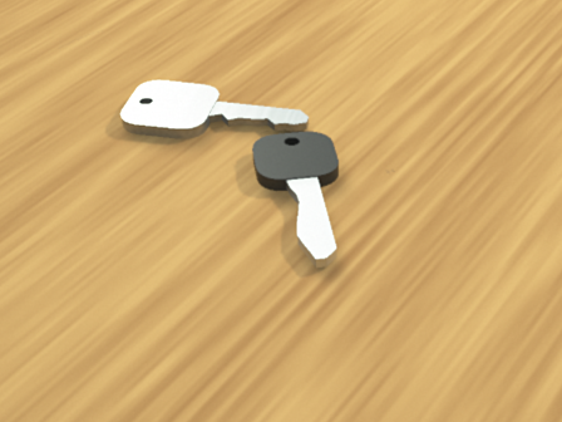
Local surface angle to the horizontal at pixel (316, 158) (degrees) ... 0
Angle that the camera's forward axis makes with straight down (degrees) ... 55
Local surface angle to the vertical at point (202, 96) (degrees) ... 90
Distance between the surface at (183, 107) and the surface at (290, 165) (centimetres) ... 4.1
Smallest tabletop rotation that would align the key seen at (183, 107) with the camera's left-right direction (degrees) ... 14
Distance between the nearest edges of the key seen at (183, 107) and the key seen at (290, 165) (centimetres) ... 0.5
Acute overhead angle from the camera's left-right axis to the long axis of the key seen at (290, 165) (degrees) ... 83
